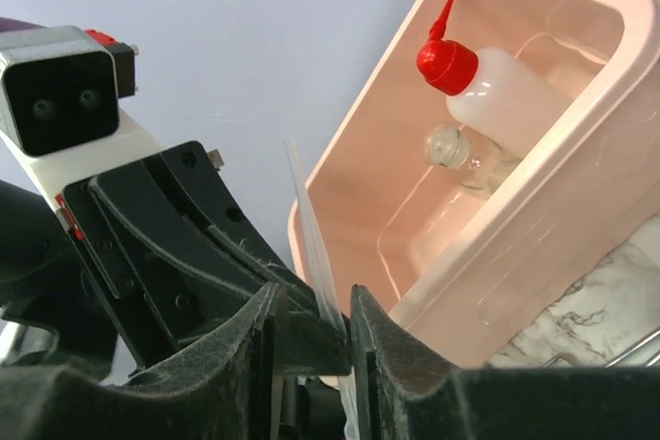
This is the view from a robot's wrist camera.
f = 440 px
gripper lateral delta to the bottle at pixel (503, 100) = Right: 5.1 inches.
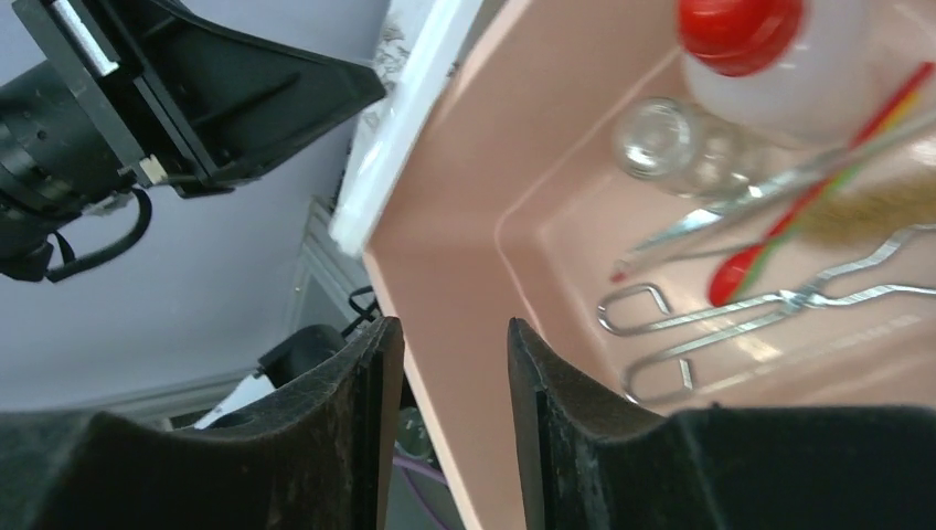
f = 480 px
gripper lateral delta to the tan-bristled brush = Right: 7.7 inches.
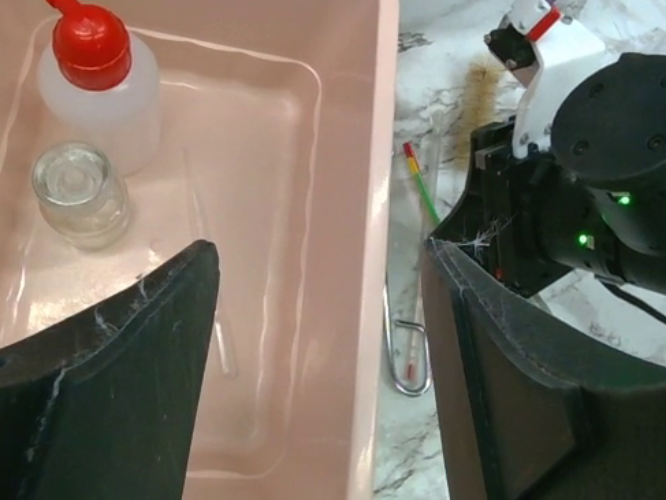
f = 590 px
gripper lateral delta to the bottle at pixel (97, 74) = Left: 4.2 inches.
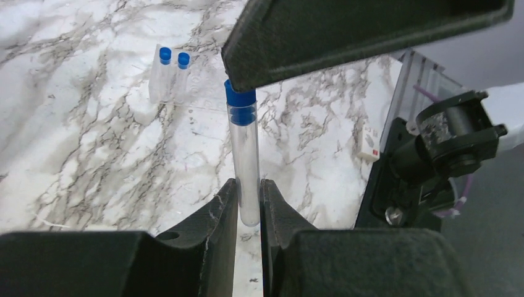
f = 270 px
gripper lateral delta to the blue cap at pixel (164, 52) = Left: 4.0 inches.
